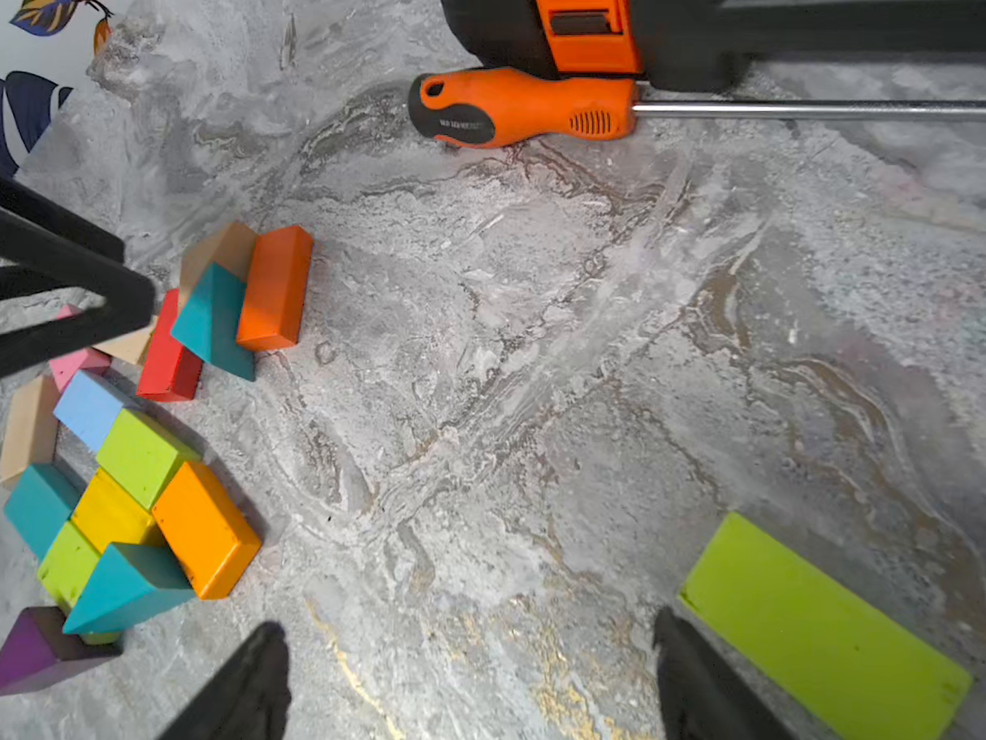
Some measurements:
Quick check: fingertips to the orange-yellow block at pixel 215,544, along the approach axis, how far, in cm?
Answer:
11.3 cm
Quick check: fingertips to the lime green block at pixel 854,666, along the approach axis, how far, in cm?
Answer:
2.6 cm
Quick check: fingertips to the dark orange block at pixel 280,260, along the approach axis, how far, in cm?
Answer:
21.1 cm
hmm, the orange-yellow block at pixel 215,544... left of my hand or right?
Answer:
left
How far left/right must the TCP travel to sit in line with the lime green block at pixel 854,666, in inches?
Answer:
3.7 in right
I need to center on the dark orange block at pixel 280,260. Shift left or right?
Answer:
left
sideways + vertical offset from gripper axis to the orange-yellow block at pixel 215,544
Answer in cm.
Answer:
11.5 cm left and 9.2 cm down
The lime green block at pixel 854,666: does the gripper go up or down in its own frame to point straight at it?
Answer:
down
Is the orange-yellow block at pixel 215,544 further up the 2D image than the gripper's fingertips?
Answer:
yes
